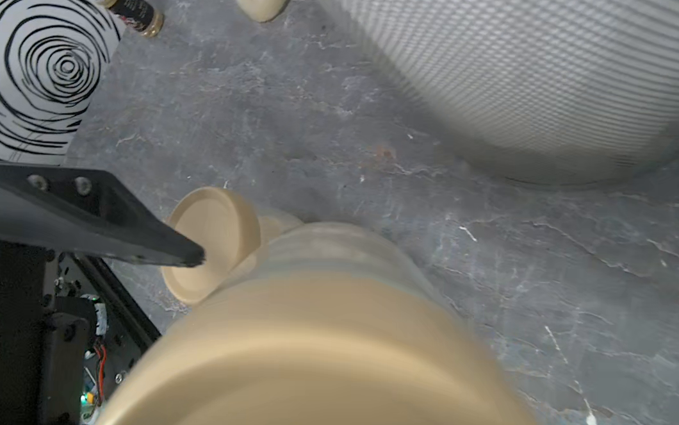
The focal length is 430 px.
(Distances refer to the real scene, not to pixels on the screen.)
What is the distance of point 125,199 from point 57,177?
2.4 cm

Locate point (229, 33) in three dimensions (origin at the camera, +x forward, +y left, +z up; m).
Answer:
(0.506, 0.133, 0.200)

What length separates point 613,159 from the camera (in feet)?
0.855

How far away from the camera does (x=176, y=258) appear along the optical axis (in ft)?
0.486

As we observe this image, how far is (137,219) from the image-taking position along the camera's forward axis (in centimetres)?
16.1

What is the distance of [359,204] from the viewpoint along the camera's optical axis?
37.9cm

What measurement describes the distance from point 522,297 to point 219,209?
219 millimetres

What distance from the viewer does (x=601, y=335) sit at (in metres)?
0.279

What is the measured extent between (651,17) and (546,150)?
0.401 feet

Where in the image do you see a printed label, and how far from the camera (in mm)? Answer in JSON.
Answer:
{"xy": [134, 9], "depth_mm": 540}

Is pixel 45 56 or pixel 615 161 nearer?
pixel 615 161

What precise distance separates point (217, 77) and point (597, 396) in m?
0.457

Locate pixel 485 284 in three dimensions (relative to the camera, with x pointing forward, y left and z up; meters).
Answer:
(0.317, -0.104, -0.049)

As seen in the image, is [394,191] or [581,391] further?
[394,191]

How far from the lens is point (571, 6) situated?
12.2 centimetres

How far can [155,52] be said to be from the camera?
1.871ft

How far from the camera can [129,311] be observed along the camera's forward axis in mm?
488

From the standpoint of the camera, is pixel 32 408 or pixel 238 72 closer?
pixel 32 408
